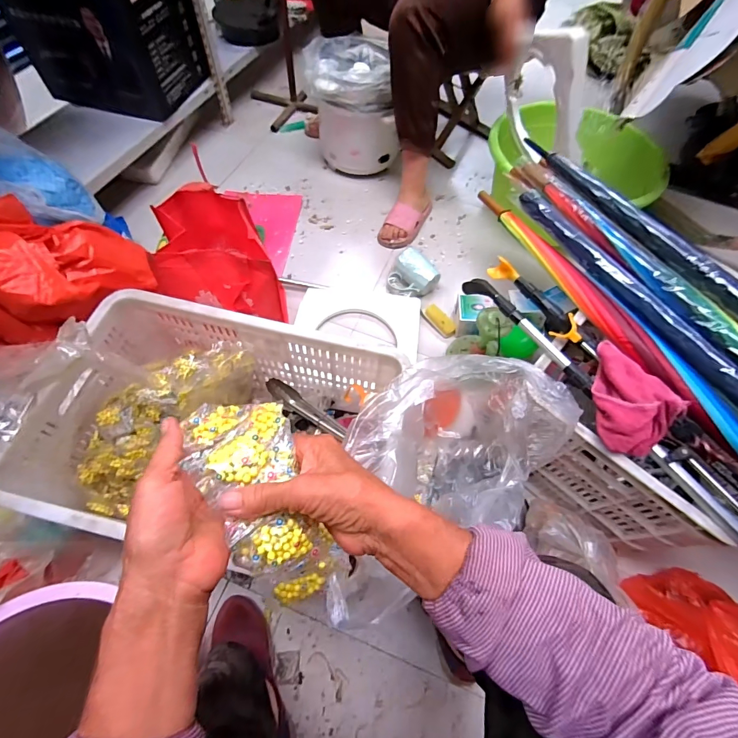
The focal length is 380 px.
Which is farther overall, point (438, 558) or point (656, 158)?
point (656, 158)

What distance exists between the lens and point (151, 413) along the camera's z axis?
0.633 metres

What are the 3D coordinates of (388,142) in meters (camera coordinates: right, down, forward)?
(0.060, -0.696, 1.178)

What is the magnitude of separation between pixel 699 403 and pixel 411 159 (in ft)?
2.823

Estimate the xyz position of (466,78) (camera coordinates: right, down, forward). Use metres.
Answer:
(0.298, -0.889, 1.170)

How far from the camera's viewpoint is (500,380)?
63.0 centimetres

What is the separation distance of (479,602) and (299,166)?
1.365 m

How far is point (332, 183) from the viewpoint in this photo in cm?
125.6

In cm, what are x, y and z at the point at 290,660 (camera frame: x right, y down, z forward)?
(-13.0, 48.2, 63.2)

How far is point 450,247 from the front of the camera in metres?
1.118

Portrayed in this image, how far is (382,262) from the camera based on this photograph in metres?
1.088

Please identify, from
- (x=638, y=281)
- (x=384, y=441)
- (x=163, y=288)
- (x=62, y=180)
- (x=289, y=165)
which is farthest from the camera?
(x=289, y=165)

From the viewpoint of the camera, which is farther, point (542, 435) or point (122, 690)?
point (542, 435)

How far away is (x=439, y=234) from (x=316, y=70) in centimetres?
53.3

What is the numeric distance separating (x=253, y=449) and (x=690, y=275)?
0.731 m

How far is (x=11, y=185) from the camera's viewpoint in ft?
2.658

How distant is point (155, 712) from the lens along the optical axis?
21.5 cm

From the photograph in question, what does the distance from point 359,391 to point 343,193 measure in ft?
2.587

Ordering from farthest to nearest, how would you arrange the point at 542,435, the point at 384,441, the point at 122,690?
the point at 542,435
the point at 384,441
the point at 122,690

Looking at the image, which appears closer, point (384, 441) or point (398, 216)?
point (384, 441)

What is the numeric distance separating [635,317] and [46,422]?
944mm

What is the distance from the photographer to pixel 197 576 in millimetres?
250

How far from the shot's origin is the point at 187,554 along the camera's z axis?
250 millimetres
